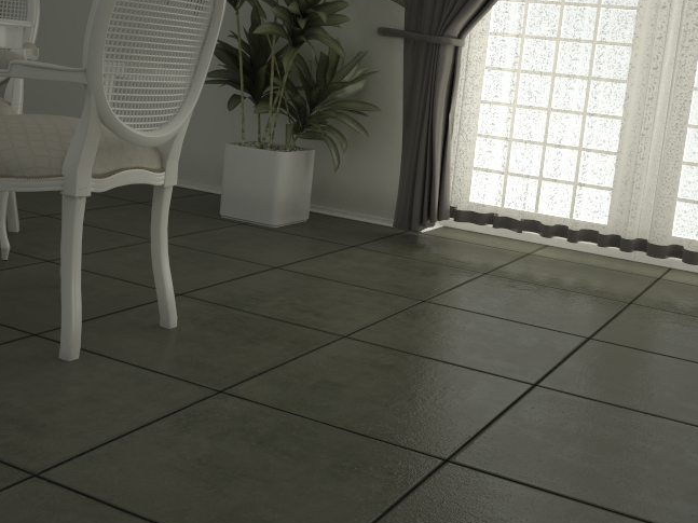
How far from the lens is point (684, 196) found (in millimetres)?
4068

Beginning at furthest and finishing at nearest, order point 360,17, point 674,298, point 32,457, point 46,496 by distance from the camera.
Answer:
1. point 360,17
2. point 674,298
3. point 32,457
4. point 46,496

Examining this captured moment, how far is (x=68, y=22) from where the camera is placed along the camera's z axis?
5.59 metres

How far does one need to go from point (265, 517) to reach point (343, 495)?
0.58 feet

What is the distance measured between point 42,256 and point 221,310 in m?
0.86

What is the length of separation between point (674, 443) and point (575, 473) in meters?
0.37

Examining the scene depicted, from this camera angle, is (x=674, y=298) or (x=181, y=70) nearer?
(x=181, y=70)

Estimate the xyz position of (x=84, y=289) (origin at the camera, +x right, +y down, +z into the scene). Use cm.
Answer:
(-85, 9, 307)

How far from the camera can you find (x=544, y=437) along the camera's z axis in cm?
223

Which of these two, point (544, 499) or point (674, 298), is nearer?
point (544, 499)

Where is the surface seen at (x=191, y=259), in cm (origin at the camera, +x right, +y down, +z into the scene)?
(-60, -1, 363)

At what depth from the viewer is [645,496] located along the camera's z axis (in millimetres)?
1975

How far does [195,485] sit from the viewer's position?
5.99 feet

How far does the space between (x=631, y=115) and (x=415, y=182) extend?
985 mm

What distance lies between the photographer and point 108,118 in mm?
2320

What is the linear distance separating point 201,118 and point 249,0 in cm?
83

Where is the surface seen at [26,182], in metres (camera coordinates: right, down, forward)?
(-0.80, -0.20, 2.35)

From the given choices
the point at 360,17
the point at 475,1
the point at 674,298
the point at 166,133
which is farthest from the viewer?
the point at 360,17

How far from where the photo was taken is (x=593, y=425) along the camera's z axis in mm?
2337

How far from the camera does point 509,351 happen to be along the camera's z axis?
113 inches

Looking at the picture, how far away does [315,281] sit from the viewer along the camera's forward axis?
3472 millimetres

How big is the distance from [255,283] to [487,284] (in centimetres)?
93

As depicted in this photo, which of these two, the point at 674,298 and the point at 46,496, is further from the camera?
the point at 674,298
